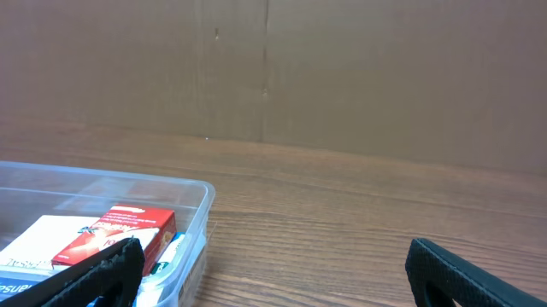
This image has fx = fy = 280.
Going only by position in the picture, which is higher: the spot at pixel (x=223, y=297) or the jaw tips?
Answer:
the jaw tips
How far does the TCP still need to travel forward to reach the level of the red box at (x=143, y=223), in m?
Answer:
around 0.150 m
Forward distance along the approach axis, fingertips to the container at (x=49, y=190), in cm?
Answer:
around 19.3 cm
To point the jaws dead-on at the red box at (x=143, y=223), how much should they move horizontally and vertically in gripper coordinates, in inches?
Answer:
5.1 in to the left, then 4.3 in down
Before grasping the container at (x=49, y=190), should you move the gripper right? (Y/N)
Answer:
N
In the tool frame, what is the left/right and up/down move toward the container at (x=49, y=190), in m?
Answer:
0.254 m to the left, then 0.099 m down
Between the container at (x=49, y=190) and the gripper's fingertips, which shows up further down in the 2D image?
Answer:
the gripper's fingertips
